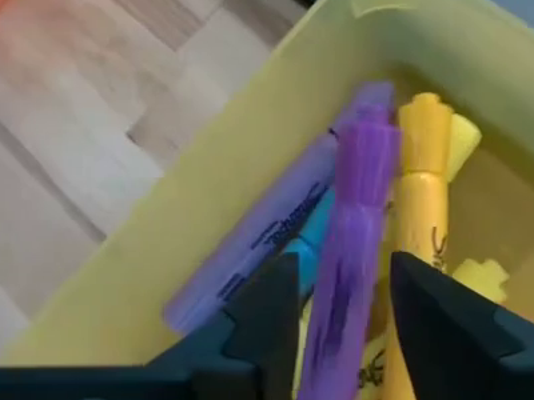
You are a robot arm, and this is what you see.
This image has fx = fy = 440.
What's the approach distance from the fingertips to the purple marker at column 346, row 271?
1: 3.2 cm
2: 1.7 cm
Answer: 2
